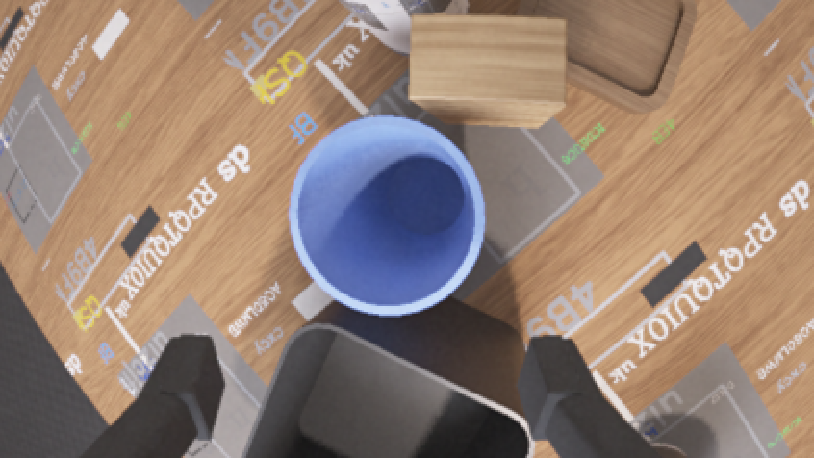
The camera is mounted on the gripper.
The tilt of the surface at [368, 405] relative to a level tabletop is 0°.
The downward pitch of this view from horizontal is 77°.
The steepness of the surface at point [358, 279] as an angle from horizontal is 84°.
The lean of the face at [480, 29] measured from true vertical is 90°.
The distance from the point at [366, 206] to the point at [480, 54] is 11cm.
